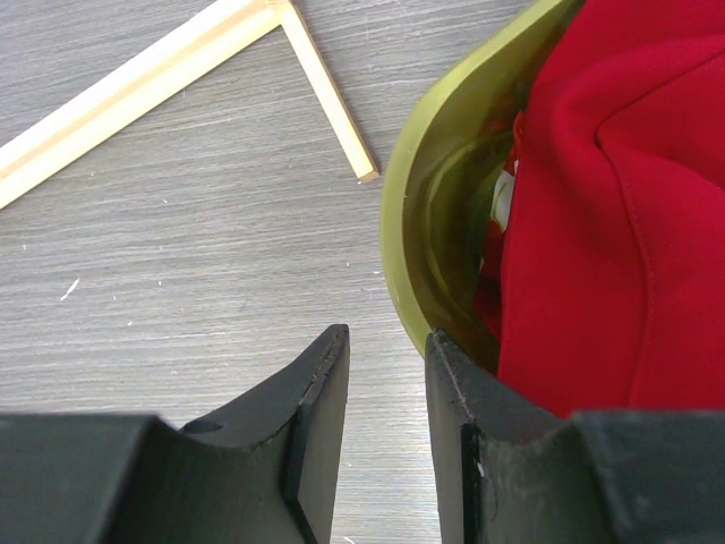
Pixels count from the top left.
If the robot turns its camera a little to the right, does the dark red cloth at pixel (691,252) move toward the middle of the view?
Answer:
yes
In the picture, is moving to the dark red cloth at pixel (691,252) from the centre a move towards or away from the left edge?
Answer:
away from
